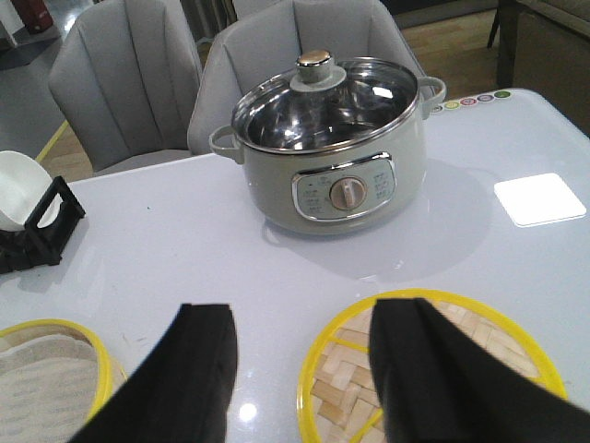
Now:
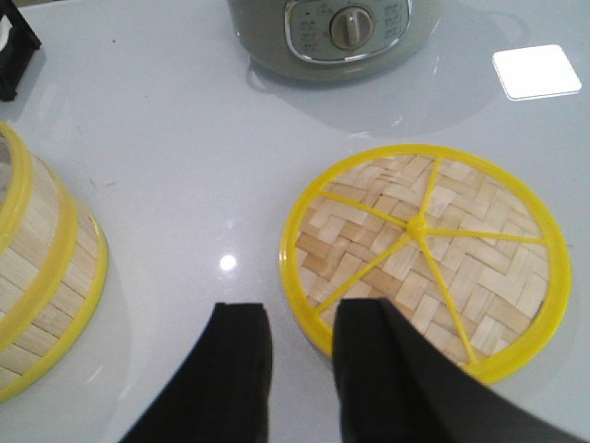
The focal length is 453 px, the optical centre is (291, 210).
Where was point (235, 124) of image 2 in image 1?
[253, 276]
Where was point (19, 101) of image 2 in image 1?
[64, 264]
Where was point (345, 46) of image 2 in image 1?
[344, 208]
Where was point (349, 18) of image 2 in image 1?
[345, 187]
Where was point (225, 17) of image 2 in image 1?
[243, 183]
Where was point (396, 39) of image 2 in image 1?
[387, 199]
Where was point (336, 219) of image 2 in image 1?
[347, 364]
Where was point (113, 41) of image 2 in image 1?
[148, 207]
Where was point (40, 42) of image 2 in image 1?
[84, 212]
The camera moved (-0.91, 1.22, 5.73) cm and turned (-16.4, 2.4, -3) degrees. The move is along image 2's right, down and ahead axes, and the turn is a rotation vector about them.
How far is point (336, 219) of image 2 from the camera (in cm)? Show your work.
In image 1: (347, 364)
Lens distortion: small
Corrected for the turn = (347, 364) rotated by (16.4, -2.4, 3) degrees = (321, 231)
Parallax in x = 321 - 336 = -15 px
Pixels from centre = 321 - 291 = 30 px
Depth = (focal length * move right - pixels from centre * move ahead) / parallax = (453 * (-0.91) - 30 * 5.73) / (-15) = (-412.23 - 171.9) / (-15) = -584.13 / (-15) = 38.9 cm
